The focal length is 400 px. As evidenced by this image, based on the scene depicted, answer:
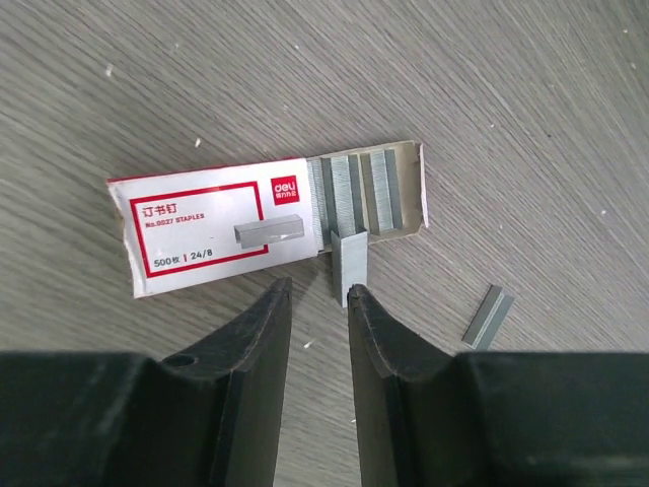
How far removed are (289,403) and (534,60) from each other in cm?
21.1

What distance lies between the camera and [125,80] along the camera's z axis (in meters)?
0.131

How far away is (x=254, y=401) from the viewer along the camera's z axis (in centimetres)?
7.3

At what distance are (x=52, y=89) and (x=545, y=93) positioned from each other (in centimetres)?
22.6

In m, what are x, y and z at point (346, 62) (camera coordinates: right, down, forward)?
(0.008, -0.074, 0.163)

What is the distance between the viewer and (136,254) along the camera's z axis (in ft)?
0.424

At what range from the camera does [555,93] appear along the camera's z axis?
21.6 centimetres

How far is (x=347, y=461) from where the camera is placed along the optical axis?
19.3 centimetres

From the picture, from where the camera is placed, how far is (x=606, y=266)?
260mm

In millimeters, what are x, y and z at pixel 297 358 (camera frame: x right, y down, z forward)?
(-12, 50, 173)

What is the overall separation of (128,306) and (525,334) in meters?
0.215

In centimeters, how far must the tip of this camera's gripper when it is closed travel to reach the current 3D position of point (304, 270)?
2.1

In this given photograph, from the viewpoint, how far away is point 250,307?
0.372ft

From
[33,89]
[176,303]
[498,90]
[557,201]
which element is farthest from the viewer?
[557,201]

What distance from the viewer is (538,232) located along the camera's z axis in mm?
227

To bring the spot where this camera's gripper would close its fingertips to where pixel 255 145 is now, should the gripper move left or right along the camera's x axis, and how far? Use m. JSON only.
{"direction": "left", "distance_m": 0.024}

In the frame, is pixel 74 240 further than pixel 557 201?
No

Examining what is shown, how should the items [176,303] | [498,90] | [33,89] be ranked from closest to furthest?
[33,89] → [176,303] → [498,90]

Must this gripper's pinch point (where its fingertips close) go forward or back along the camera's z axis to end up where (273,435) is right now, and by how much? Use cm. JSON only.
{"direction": "back", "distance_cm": 4.9}

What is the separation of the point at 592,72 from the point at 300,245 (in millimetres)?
205

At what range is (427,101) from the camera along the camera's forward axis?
0.597 ft

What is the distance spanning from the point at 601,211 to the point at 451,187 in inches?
4.95

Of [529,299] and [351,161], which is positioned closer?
[351,161]

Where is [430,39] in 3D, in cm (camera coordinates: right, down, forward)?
(4.7, -9.2, 17.8)

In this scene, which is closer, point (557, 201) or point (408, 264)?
point (408, 264)

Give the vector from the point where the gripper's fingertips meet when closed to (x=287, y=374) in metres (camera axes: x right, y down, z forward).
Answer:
(-0.014, 0.039, 0.023)
